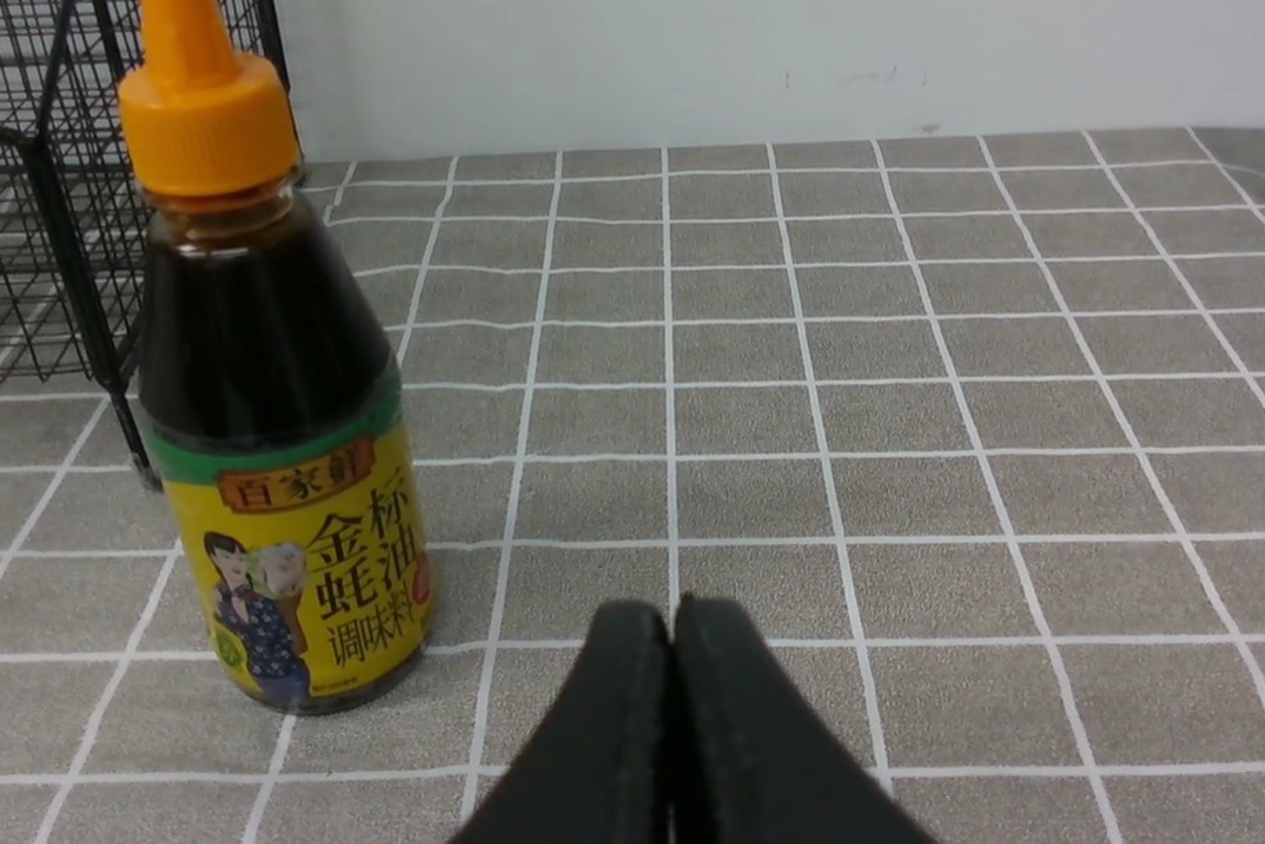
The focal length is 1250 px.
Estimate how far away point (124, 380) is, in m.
0.39
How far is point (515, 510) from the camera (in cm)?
38.3
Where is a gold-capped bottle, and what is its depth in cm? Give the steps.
Location: (274, 427)
Edge pixels: (140, 356), (358, 288)
Size in pixels = sqrt((358 - 140)^2 + (356 - 288)^2) = 228 px
True size: about 4.8 cm
Distance = focal length * true size / size in pixels = 1250 * 4.8 / 228 = 26.3 cm
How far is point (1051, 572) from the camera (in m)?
0.35
